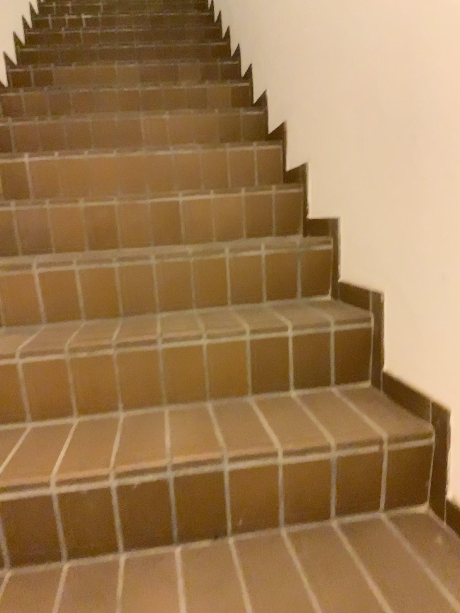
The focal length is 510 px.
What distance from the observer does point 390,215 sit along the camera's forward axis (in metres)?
1.17

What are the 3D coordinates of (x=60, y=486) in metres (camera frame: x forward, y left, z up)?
(0.95, 0.32, -0.35)

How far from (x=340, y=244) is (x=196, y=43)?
207 centimetres

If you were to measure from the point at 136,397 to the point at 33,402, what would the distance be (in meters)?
0.24

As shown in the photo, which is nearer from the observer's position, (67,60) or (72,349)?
(72,349)

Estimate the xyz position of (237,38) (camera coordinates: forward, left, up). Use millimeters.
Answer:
(2818, -45, 1440)

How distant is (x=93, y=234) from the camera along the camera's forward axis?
171cm

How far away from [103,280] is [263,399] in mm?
580

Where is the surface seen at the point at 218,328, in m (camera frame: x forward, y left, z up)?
(1.26, 0.03, -0.07)

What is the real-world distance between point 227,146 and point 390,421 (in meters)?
1.35

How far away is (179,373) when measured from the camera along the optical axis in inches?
48.7

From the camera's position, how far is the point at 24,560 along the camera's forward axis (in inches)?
38.5

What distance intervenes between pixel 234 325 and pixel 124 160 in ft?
3.43

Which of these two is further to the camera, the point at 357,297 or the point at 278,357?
the point at 357,297

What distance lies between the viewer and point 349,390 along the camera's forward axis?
128 centimetres

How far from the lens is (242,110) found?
234 cm

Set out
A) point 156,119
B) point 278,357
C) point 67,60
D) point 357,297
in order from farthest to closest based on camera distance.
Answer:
point 67,60 → point 156,119 → point 357,297 → point 278,357

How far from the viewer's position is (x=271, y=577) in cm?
89

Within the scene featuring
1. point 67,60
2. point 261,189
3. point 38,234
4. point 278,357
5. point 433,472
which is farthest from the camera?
point 67,60

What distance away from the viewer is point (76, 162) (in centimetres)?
200

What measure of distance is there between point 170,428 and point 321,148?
1.01 metres

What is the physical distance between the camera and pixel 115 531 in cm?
95

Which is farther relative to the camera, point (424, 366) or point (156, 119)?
point (156, 119)
